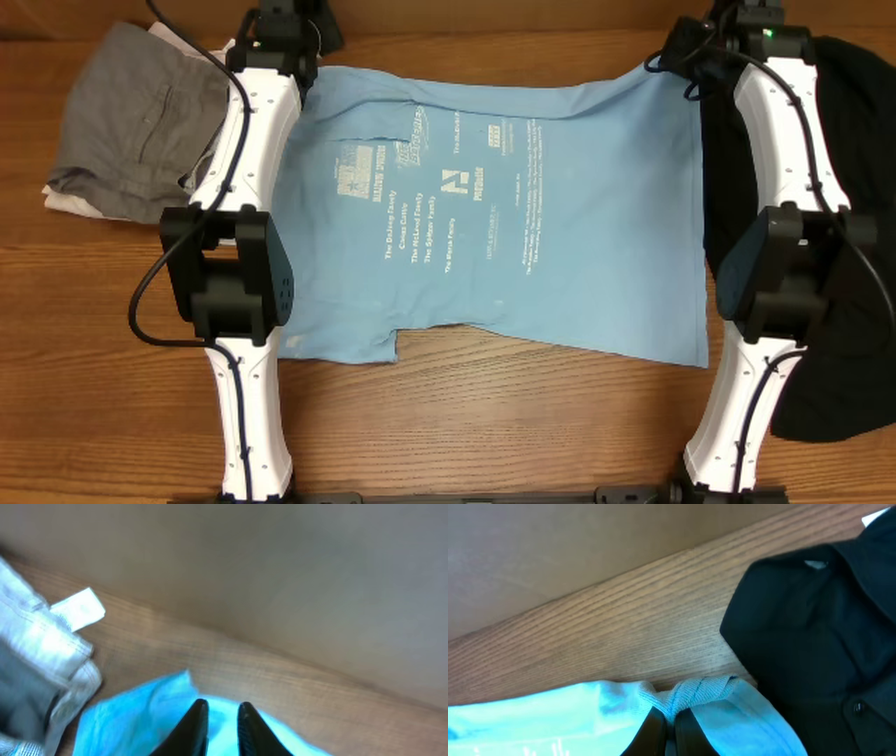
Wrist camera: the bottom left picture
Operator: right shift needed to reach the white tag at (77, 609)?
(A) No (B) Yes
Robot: (A)
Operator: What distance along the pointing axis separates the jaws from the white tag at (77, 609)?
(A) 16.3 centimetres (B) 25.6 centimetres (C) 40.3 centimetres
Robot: (A)
